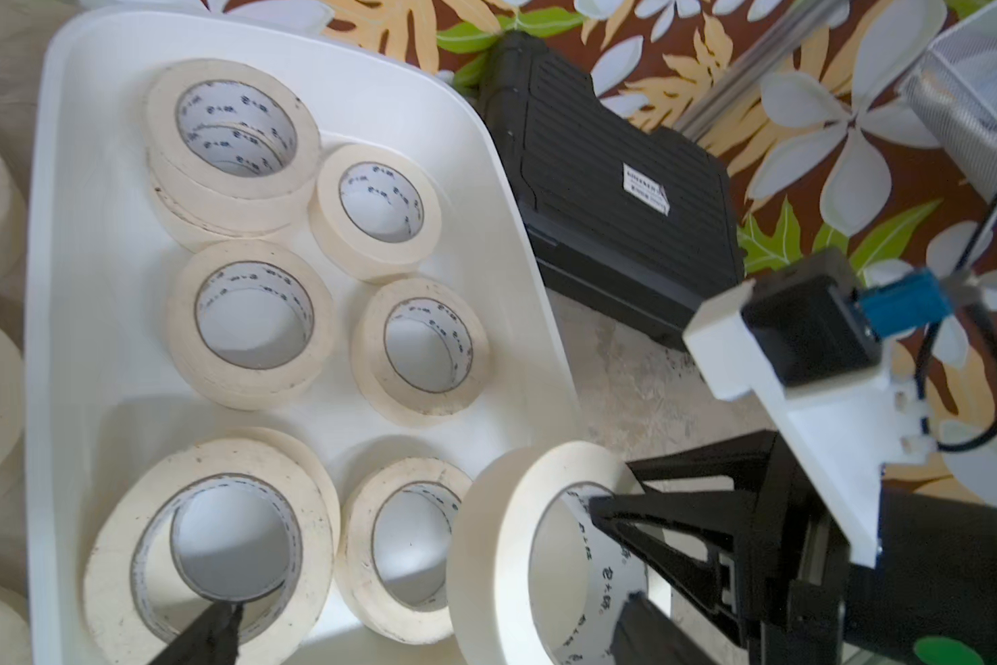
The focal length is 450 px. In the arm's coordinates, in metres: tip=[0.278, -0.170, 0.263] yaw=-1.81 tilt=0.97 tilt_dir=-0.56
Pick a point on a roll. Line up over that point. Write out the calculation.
Roll: at (131, 534)
Going straight down, the gripper lands at: (298, 608)
Gap right in the image ≈ -0.084 m
Gap up in the image ≈ 0.031 m
Image right, in the arm's axes = (cos(yaw), sin(yaw)) = (cos(-1.81), sin(-1.81)) = (-0.237, -0.972)
Image up, in the arm's axes = (-sin(yaw), cos(yaw)) = (0.972, -0.237)
Move = gap right × image right + gap up × image up = -0.084 × (-0.237, -0.972) + 0.031 × (0.972, -0.237) = (0.050, 0.074) m
Goal = tip + move = (0.278, -0.170) + (0.050, 0.074) = (0.328, -0.096) m
Distance to move = √(0.050² + 0.074²) = 0.089 m
Lined up already (within 0.02 m)? 0.089 ≥ 0.02, so no
